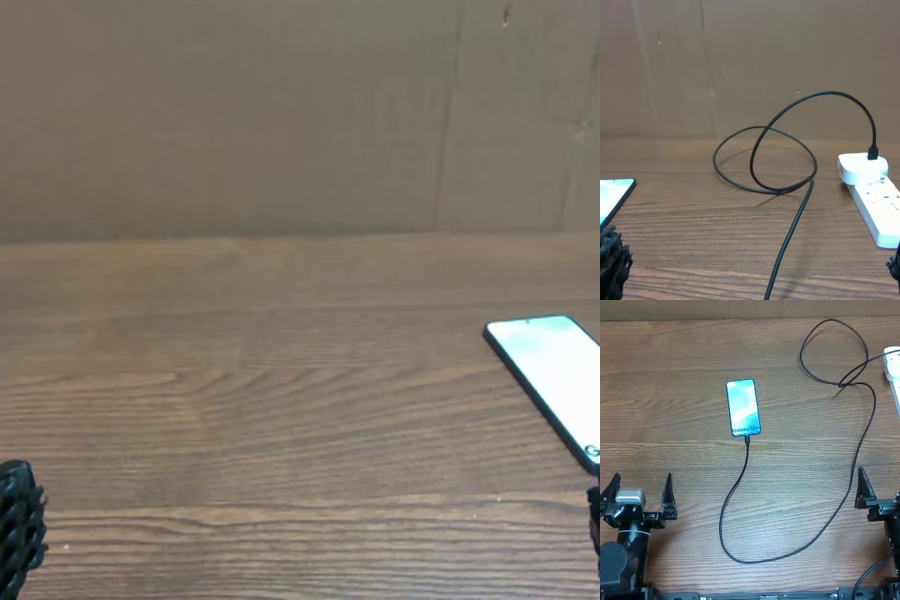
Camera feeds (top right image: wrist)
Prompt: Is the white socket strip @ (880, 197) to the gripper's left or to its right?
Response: Right, I think.

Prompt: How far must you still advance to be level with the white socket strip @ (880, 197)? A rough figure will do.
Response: Approximately 25 cm.

